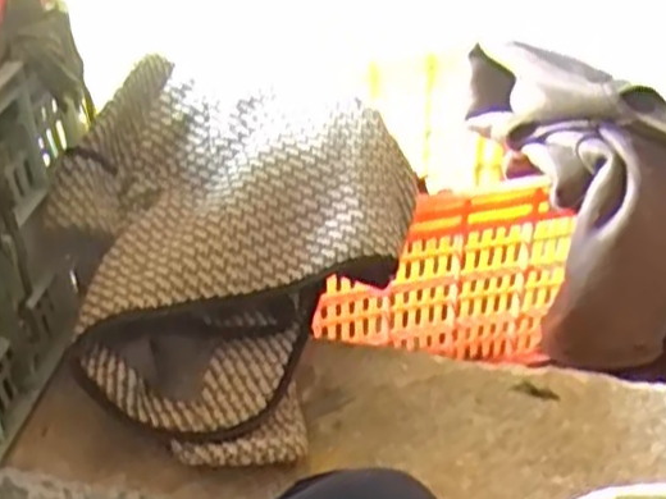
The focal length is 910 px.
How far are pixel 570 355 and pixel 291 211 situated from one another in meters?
0.310

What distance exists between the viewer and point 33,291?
0.686 m

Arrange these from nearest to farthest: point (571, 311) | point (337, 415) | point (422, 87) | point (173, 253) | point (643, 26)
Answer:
1. point (173, 253)
2. point (337, 415)
3. point (571, 311)
4. point (422, 87)
5. point (643, 26)

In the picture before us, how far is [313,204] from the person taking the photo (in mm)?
708

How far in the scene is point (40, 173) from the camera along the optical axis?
730 mm

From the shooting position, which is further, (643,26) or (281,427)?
(643,26)

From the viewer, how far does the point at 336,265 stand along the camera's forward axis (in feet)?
2.208

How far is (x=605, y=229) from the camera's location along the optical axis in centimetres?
83.2

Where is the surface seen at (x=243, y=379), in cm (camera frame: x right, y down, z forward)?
(-6.6, 9.7, 67.5)

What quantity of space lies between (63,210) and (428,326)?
434mm

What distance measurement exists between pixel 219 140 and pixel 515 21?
2.415 feet

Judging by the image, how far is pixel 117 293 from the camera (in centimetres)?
65.8

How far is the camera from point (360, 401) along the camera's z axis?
29.91 inches

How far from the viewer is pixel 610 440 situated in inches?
28.56

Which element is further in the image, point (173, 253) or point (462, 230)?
point (462, 230)

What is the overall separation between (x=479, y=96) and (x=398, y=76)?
0.588 feet

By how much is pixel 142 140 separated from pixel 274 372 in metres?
0.231

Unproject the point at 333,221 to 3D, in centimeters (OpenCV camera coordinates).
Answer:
(0.0, -2.1, 70.2)

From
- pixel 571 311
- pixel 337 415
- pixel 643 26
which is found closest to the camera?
pixel 337 415

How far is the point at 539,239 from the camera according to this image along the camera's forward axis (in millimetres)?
951

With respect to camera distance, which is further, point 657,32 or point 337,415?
point 657,32

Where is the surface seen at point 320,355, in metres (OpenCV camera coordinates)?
(-0.011, 0.092, 0.791)

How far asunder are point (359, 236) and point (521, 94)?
379 millimetres
